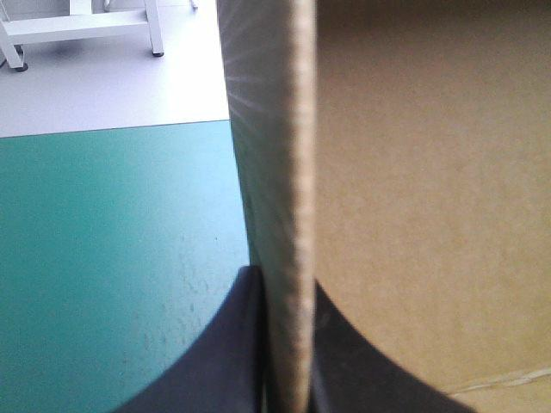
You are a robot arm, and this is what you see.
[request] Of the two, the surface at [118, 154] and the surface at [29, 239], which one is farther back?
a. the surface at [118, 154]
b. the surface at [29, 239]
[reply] a
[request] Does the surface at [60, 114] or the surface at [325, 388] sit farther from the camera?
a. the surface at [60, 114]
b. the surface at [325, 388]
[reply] a
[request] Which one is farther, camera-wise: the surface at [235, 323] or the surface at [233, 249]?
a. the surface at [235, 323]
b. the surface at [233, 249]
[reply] b
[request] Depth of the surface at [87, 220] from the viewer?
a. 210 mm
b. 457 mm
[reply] b
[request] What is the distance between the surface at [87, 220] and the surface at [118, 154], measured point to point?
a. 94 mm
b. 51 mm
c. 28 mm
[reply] a
